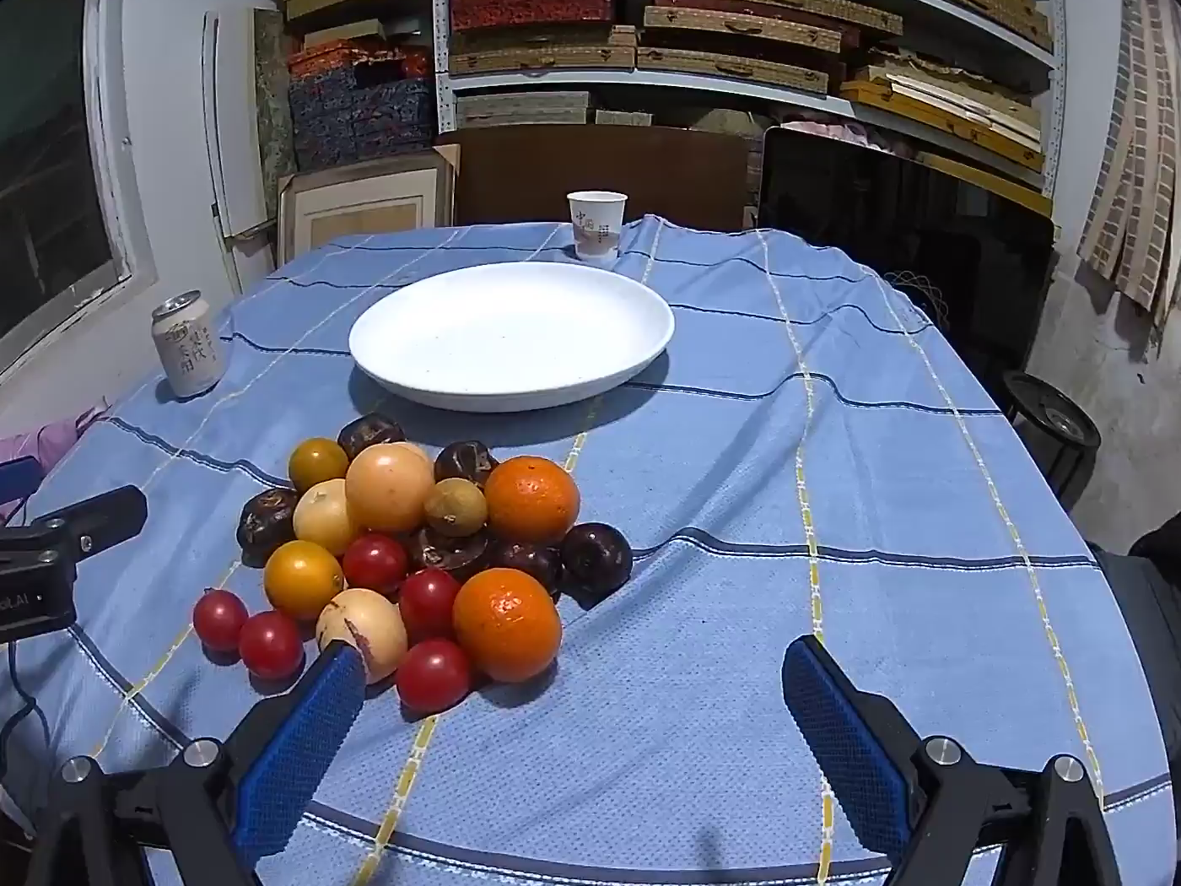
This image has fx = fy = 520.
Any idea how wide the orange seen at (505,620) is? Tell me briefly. 3.8 cm, roughly.
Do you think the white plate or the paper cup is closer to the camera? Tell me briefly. the white plate
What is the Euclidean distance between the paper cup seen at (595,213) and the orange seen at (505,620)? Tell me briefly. Best guess: 53.3 cm.
